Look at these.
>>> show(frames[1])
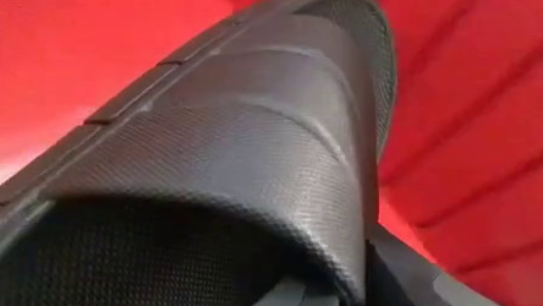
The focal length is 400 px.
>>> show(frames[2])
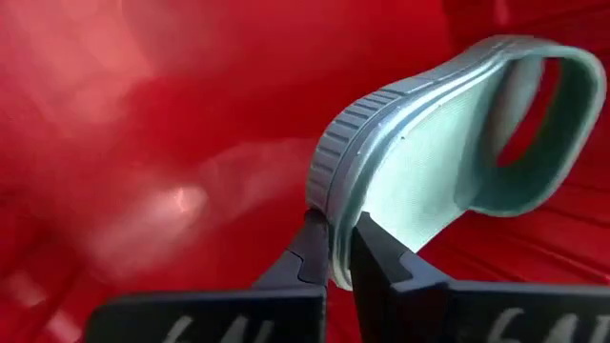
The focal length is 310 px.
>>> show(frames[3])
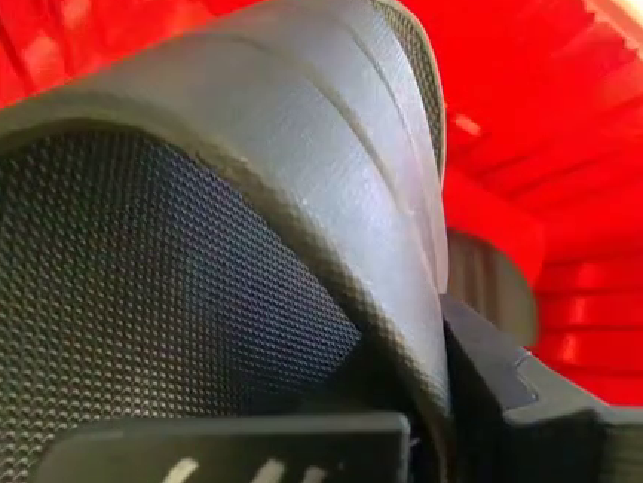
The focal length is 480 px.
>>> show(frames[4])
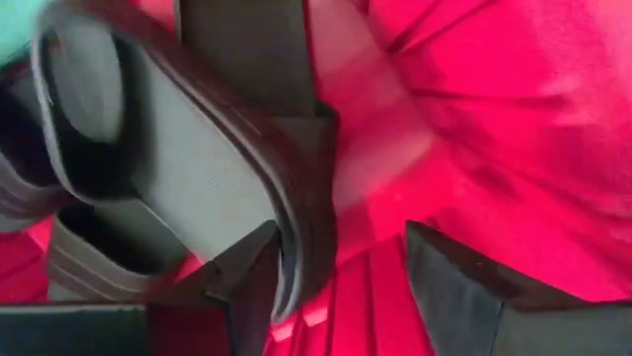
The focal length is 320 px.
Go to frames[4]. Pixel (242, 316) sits 7 cm from the camera.
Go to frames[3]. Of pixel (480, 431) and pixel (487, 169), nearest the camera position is pixel (480, 431).
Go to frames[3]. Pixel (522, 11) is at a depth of 23 cm.
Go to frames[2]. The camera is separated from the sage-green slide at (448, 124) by 16 cm.
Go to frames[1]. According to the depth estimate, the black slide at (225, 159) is 9 cm from the camera.
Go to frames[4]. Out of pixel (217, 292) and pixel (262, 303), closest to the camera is pixel (217, 292).
